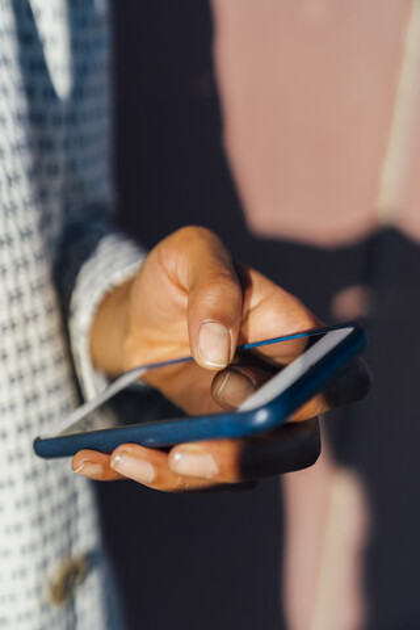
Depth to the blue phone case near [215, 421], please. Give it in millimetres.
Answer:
I'd estimate 280 mm.
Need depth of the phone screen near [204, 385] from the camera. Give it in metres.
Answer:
Around 0.352 m.
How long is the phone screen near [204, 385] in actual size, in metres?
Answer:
Around 0.130 m long.
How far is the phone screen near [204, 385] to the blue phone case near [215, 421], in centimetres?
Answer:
Just about 7.3 cm.
